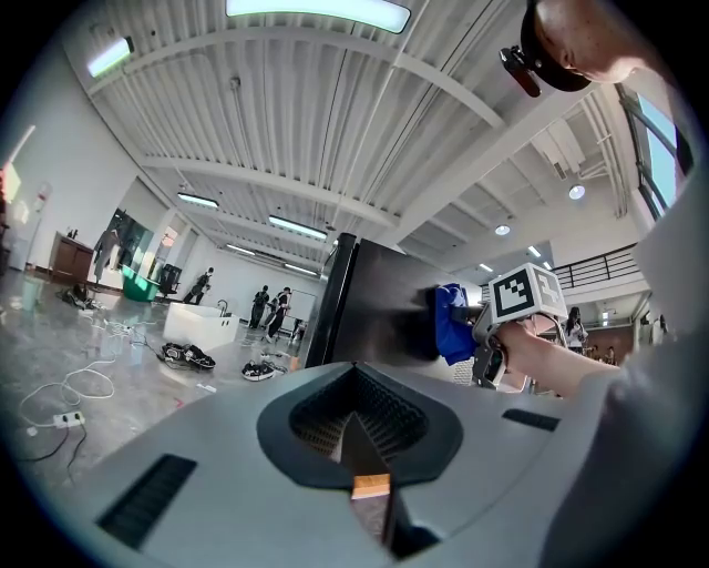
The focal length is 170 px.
Which one is closer up, the spot at (x=346, y=144) or the spot at (x=328, y=302)? Reply in plain English. The spot at (x=328, y=302), it seems.
camera to the cloth distance pls
Reply in plain English. (Use "null" if it's out of view.) The depth is 0.9 ft.
distance the spot at (x=289, y=279) and the spot at (x=353, y=175)
Reply in plain English. That's roughly 12.0 ft.
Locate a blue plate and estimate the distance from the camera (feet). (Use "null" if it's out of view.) null
